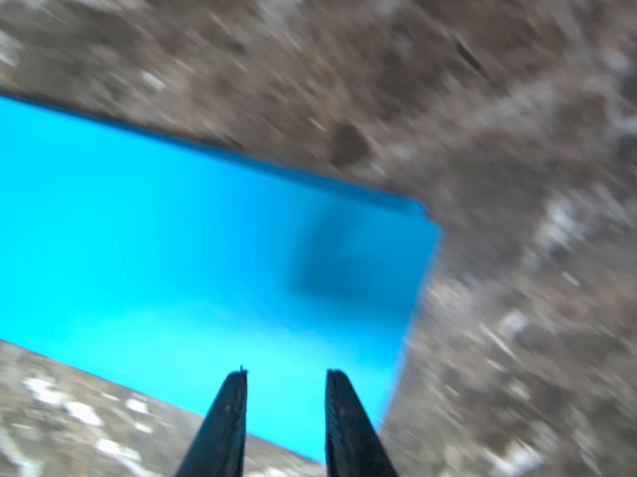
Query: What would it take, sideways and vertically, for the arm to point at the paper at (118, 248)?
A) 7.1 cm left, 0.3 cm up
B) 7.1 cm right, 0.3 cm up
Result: A) 7.1 cm left, 0.3 cm up
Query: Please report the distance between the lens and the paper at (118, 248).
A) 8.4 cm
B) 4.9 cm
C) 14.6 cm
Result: C) 14.6 cm
